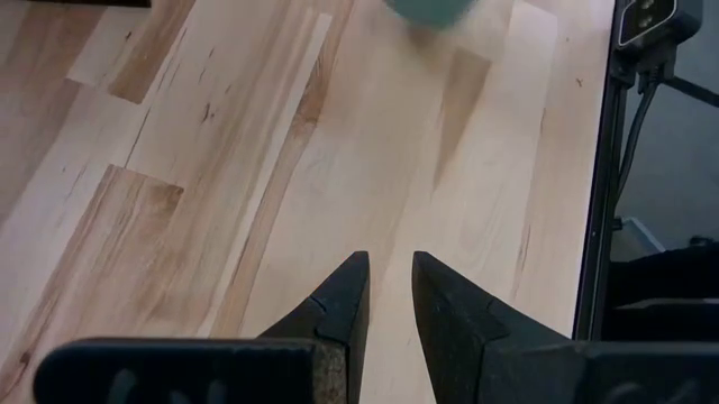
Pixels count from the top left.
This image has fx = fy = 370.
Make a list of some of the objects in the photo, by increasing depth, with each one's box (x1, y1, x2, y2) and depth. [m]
black object: [573, 0, 636, 340], 0.259 m
black object: [617, 82, 658, 195], 0.286 m

